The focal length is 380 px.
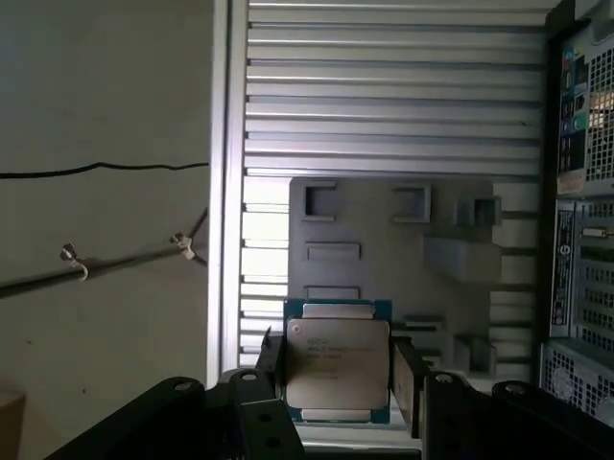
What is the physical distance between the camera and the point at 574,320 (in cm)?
38.2

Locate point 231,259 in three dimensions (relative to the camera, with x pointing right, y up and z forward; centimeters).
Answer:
(-8.4, -2.7, 42.1)

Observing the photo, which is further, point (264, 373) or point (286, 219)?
point (286, 219)

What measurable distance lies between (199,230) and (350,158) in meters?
0.92

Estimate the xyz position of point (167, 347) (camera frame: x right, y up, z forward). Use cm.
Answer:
(-47.4, -38.1, 127.5)

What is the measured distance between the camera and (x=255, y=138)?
1.365 ft

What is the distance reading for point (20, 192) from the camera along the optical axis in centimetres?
128.4

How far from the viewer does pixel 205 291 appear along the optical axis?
126.4cm

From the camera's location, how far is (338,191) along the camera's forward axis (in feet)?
1.34

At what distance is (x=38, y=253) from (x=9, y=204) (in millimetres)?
197

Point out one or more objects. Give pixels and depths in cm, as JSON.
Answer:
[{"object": "grey fixture plate", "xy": [384, 278], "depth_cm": 40.8}, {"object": "cpu", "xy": [338, 359], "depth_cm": 15.7}]

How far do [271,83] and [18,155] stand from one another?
128.9 centimetres

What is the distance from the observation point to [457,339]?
1.306 feet

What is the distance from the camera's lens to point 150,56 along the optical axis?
124.5cm

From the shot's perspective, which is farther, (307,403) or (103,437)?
(307,403)

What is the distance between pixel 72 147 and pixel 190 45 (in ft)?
1.72

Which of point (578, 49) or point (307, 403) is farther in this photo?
point (578, 49)

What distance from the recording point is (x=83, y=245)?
1.28m
